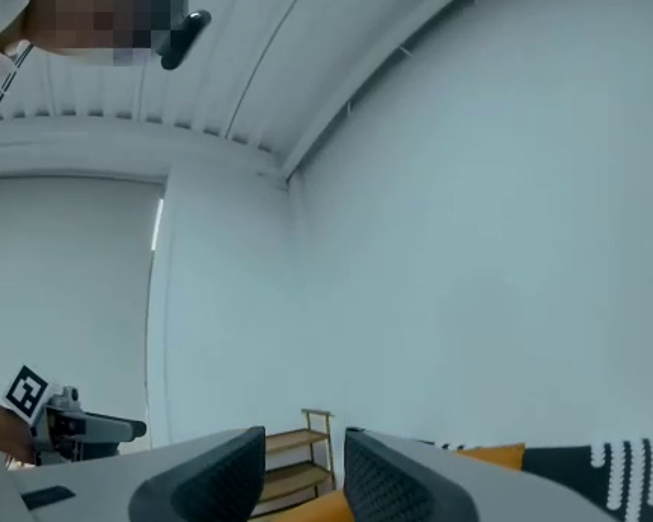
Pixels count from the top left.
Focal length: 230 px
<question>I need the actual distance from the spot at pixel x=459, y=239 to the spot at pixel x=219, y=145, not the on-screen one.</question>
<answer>approximately 74.7 in</answer>
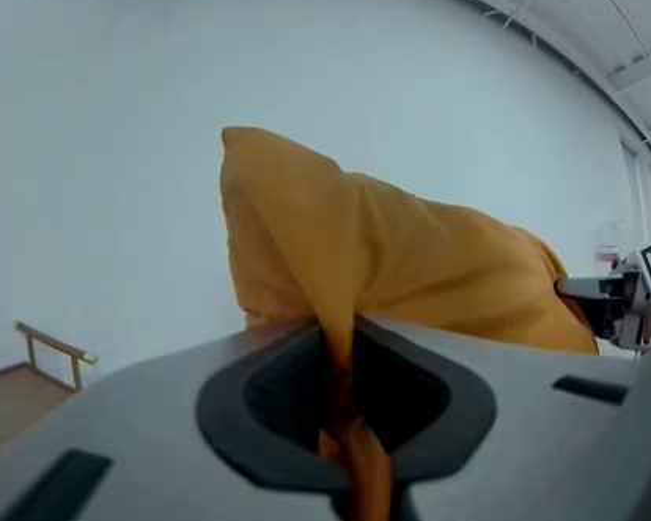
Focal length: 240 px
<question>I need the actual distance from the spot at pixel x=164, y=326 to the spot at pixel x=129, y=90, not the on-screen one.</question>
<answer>approximately 33.5 in</answer>
